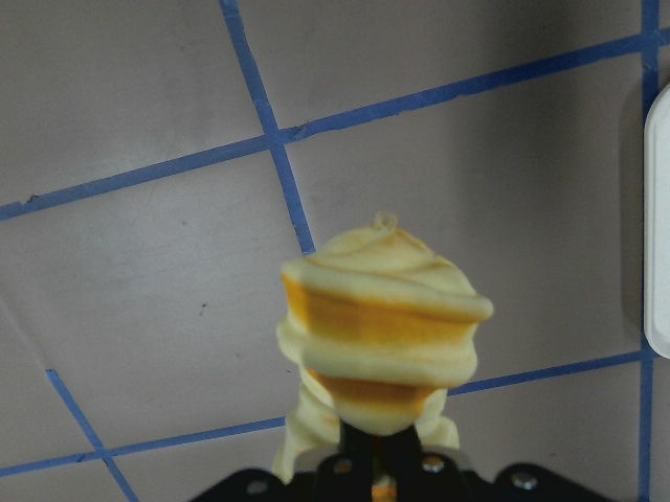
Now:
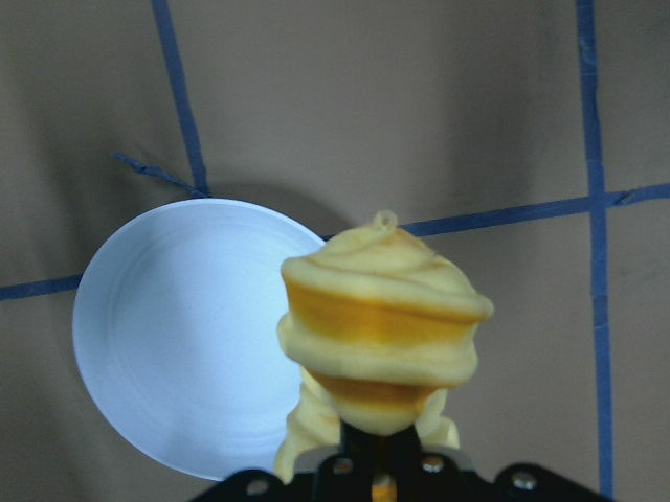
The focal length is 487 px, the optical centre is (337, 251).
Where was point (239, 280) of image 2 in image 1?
out of view
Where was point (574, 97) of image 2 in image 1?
[224, 40]
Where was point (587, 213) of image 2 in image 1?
[269, 151]
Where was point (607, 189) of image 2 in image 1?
[280, 126]
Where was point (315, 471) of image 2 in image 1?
on the gripper
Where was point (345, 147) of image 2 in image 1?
[31, 111]
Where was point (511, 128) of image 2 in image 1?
[175, 76]
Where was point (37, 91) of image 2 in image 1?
out of view
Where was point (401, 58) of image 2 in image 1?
[52, 19]
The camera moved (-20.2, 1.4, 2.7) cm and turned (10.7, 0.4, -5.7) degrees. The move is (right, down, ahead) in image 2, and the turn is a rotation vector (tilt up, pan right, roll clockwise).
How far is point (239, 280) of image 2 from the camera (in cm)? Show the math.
Match in image 1: out of view, so can't triangulate
Depth ≈ 33.0 cm
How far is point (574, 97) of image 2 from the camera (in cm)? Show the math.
Match in image 1: (224, 40)
Lens distortion: small
Corrected for the turn = (224, 40) rotated by (-10.7, -0.4, 5.7) degrees = (243, 131)
Disparity in x = 243 - 574 = -331 px
Pixels from centre = 243 - 337 = -94 px
Depth = (focal length · move right - pixels from centre · move ahead) / disparity = (487 · (-20.2) - (-94) · 2.7) / (-331) = (-9837.4 - (-253.8)) / (-331) = -9583.6 / (-331) = 29.0 cm
